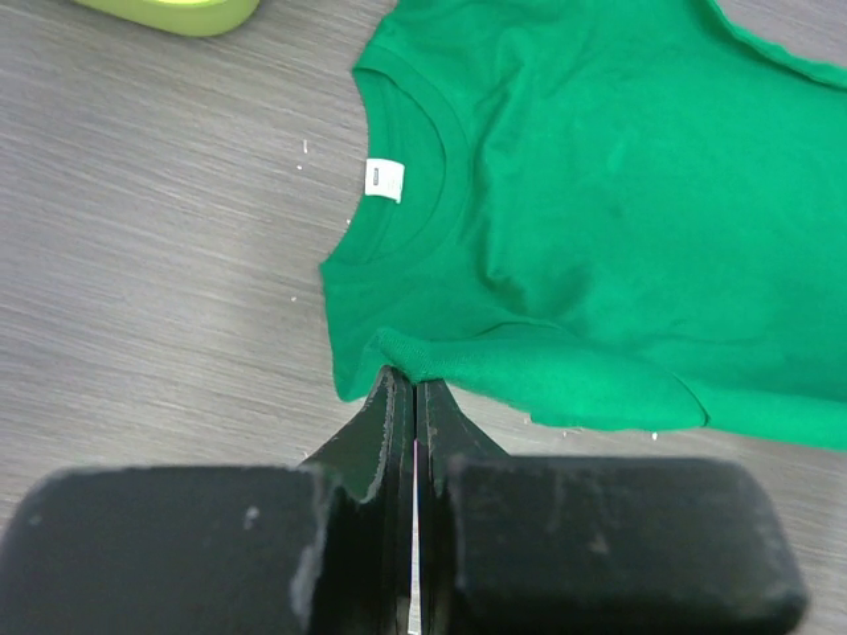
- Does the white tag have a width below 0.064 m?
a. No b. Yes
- b
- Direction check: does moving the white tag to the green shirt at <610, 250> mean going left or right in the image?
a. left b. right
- b
